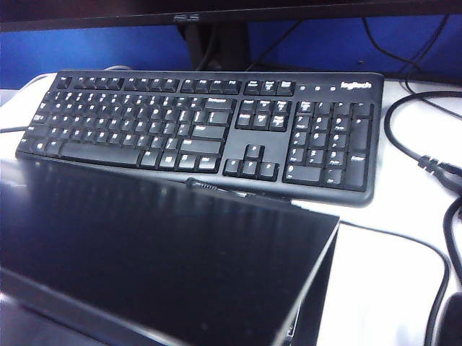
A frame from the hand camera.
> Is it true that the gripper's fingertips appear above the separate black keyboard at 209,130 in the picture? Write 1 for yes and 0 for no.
0
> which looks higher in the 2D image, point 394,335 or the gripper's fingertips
the gripper's fingertips
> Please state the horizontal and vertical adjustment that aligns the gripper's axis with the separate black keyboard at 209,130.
left: 2.6 cm, then down: 7.1 cm
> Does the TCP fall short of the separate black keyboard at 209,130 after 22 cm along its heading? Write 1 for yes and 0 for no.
1
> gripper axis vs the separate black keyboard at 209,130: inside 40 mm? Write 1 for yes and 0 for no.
0
